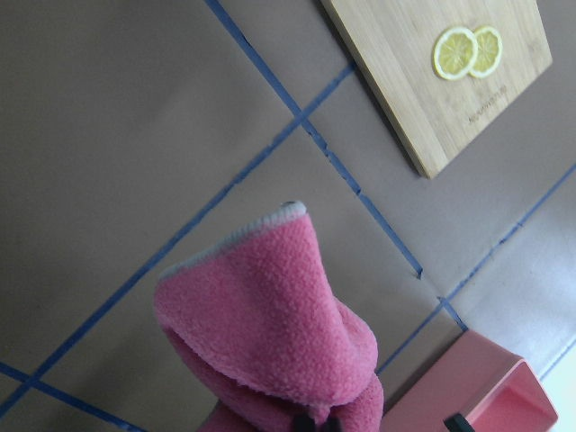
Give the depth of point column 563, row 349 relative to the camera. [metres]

0.863 m

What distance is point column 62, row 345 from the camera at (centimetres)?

42.9 cm

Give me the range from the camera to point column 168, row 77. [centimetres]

38.9 cm

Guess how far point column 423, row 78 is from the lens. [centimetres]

48.5 cm

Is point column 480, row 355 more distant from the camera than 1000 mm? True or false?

False

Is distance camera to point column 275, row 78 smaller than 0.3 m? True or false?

False

